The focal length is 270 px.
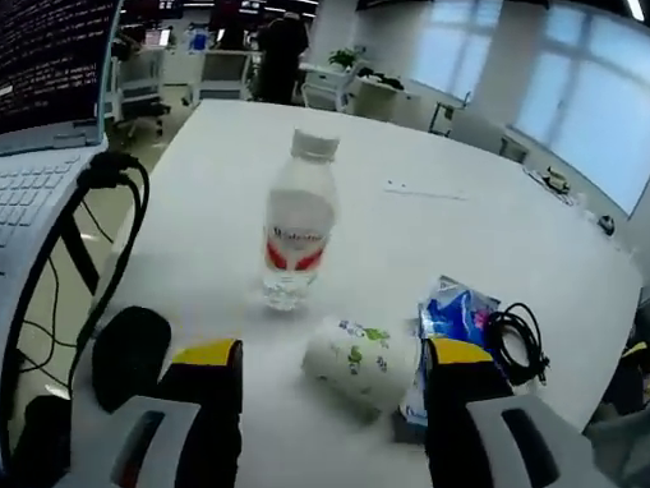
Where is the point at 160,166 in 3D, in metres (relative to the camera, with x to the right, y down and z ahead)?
(-0.304, -0.135, 0.413)

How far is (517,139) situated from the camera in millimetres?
2197

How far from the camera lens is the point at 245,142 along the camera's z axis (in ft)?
1.843

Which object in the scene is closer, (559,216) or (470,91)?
(559,216)

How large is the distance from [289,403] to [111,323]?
0.163 metres

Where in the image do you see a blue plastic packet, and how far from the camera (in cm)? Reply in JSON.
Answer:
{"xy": [453, 309], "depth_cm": 26.5}

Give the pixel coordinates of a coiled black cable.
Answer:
(515, 341)

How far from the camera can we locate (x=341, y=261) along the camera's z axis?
13.41 inches

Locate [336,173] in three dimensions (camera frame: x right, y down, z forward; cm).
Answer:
(2.3, -14.4, 53.4)

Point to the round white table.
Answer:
(339, 162)

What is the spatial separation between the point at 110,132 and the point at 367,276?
290.0 centimetres

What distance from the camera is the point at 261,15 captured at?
2249 mm

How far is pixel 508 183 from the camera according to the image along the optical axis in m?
0.871

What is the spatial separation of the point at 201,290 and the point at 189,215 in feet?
0.438

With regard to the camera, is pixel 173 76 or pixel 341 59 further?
pixel 173 76

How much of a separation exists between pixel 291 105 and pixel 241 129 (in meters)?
2.070

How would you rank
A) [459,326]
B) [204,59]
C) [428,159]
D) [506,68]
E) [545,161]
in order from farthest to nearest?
[506,68], [545,161], [204,59], [428,159], [459,326]

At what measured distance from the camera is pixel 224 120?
0.657m

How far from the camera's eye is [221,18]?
2050mm

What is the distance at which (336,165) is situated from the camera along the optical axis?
1.854 ft
